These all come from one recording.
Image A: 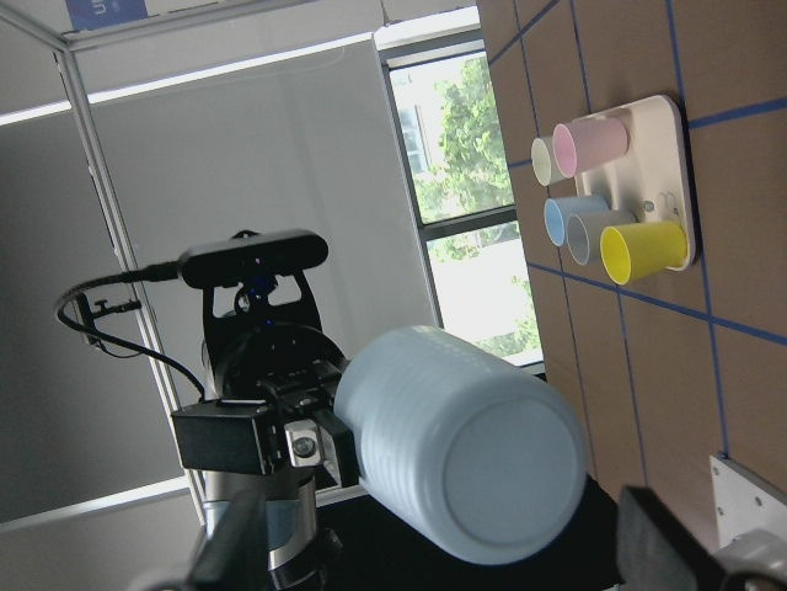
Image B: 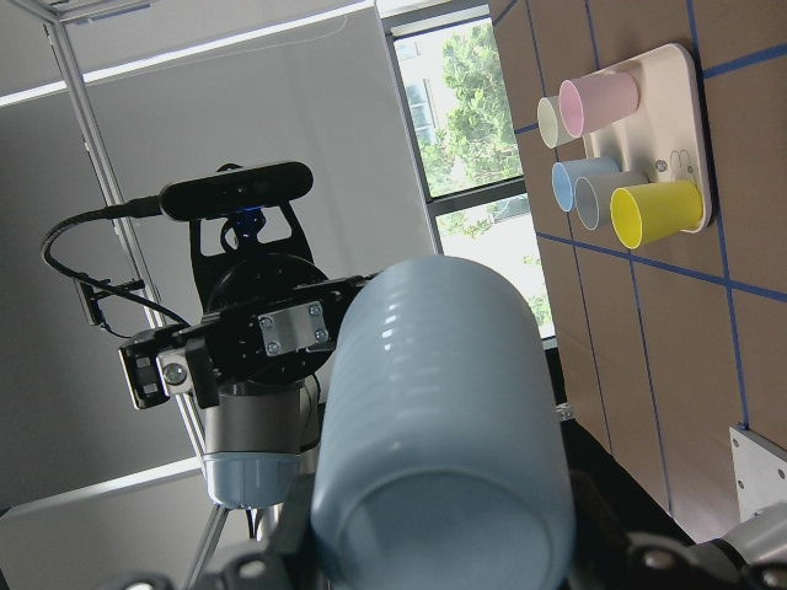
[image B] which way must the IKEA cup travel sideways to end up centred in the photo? left
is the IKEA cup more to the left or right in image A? right
